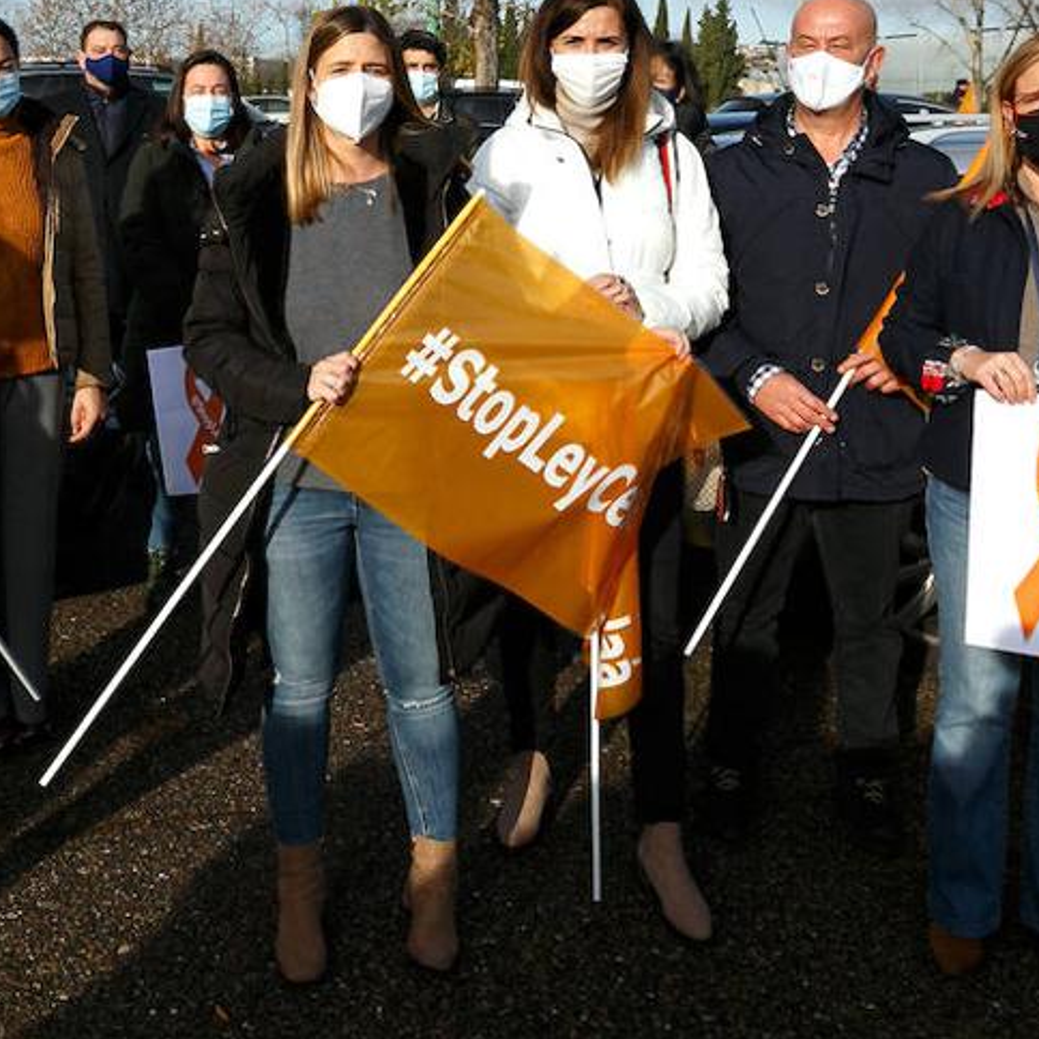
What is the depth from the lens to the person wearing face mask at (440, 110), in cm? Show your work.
Edges: (433, 35), (452, 169)
Actual span across the view ≈ 29.4 cm
Apparent span = sqrt((452 - 433)^2 + (169 - 35)^2) = 135 px
Focal length ≈ 1480 px
Distance from the camera = focal length * actual span / apparent span = 1480 * 29.4 / 135 = 322.3 cm
